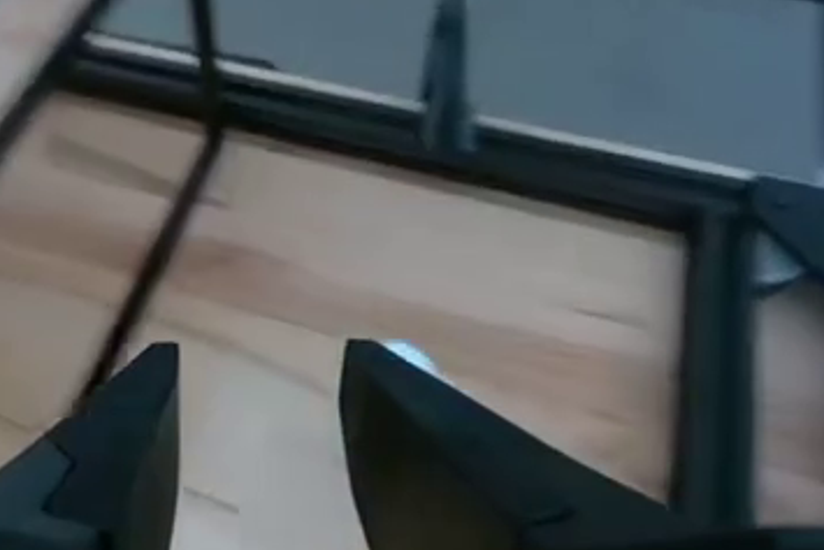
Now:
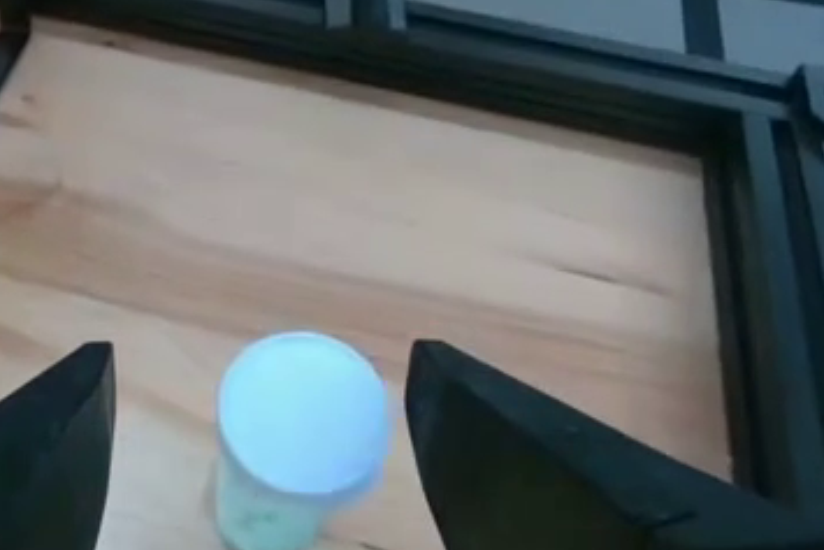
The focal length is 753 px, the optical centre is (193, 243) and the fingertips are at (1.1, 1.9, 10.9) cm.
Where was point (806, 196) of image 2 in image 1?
[738, 269]
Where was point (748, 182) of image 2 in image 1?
[701, 257]
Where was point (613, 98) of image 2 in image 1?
[620, 195]
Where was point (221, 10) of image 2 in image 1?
[353, 130]
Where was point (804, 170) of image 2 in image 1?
[740, 251]
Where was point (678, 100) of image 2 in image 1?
[662, 199]
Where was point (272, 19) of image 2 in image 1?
[388, 138]
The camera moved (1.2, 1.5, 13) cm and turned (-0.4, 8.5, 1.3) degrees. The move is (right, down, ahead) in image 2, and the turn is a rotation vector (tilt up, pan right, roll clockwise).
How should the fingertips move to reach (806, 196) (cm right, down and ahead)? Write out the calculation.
Match in image 1: (738, 269)
Lens distortion: small
Without the rotation = (738, 269) rotated by (0.4, -8.5, -1.3) degrees = (584, 252)
Shift in x = 584 - 806 = -222 px
Pixels from centre = 584 - 193 = 391 px
Depth = (focal length * move right - pixels from centre * move ahead) / shift = (753 * 1.2 - 391 * 13) / (-222) = (903.6 - 5083) / (-222) = -4179.4 / (-222) = 18.8 cm
Right of the camera ≈ 15.5 cm
Down from the camera ≈ -1.2 cm
Offset = (right, down, depth) - fingertips = (15.5, -1.2, 18.8) - (1.1, 1.9, 10.9) = (14.4, -3.1, 7.9) cm
Is that point where the fingertips would close? no
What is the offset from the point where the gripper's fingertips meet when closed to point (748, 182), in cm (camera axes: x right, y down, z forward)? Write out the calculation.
Match in image 1: (701, 257)
Lens distortion: small
Without the rotation = (701, 257) rotated by (0.4, -8.5, -1.3) degrees = (552, 241)
Shift in x = 552 - 748 = -196 px
Pixels from centre = 552 - 193 = 359 px
Depth = (focal length * move right - pixels from centre * move ahead) / shift = (753 * 1.2 - 359 * 13) / (-196) = (903.6 - 4667) / (-196) = -3763.4 / (-196) = 19.2 cm
Right of the camera ≈ 14.3 cm
Down from the camera ≈ -1.6 cm
Offset = (right, down, depth) - fingertips = (14.3, -1.6, 19.2) - (1.1, 1.9, 10.9) = (13.2, -3.5, 8.3) cm
Is that point where the fingertips would close? no
